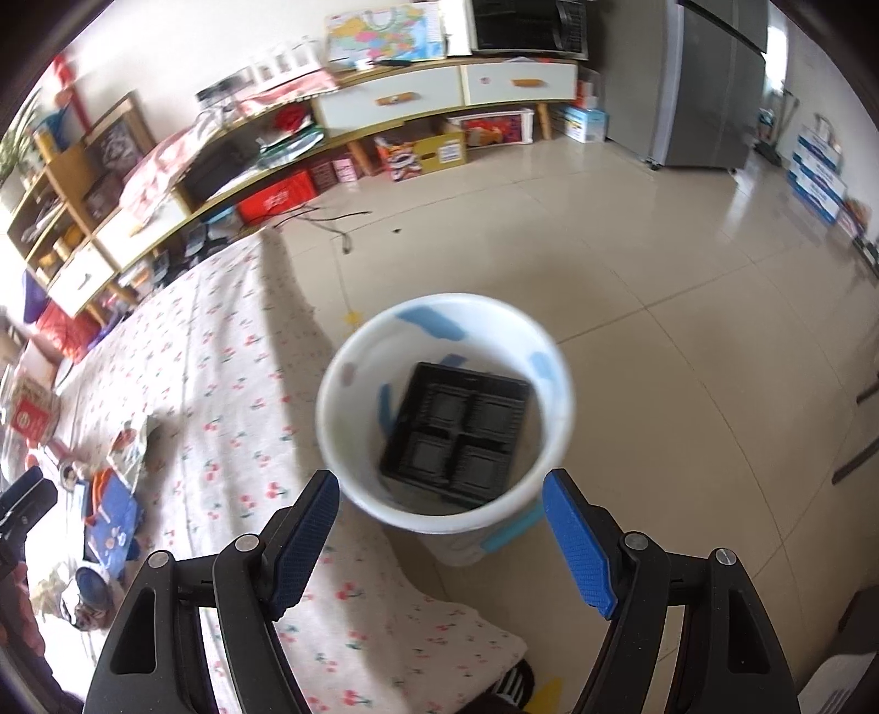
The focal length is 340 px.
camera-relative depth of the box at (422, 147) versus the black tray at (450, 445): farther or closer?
farther
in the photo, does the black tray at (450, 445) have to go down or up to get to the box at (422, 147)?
up
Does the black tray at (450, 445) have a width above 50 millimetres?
yes
